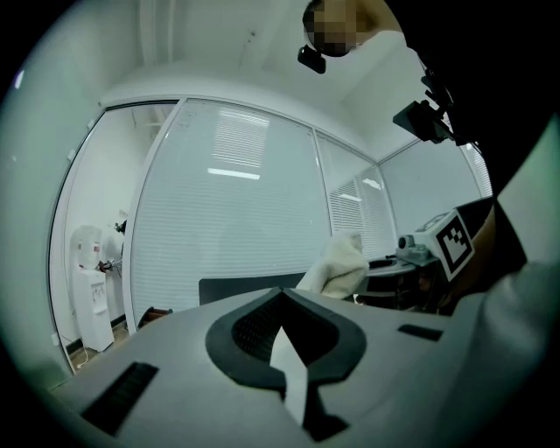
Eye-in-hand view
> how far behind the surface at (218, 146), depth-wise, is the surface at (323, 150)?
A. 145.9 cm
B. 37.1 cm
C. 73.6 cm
B
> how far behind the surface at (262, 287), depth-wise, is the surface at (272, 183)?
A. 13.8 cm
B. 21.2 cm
B
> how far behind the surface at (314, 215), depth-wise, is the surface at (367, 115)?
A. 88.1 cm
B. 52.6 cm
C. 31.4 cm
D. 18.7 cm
B
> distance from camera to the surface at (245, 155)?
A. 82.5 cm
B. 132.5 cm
A
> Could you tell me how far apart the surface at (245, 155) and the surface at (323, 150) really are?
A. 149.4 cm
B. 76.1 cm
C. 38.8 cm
B
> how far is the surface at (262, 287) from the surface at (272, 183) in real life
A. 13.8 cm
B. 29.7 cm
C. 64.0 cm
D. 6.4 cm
C
